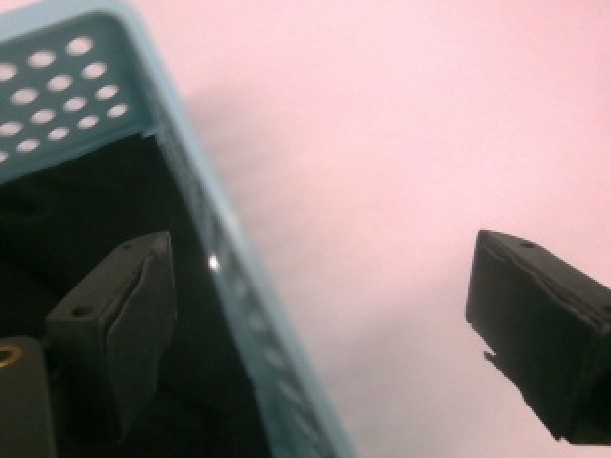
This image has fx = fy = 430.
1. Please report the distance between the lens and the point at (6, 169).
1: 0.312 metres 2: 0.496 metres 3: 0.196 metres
3
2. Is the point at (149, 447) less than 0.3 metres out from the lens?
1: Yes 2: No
1
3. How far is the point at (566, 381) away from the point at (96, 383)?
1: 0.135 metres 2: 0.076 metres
2
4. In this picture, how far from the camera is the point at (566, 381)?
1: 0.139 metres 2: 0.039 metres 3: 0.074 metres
3
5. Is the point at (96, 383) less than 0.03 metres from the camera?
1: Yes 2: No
2
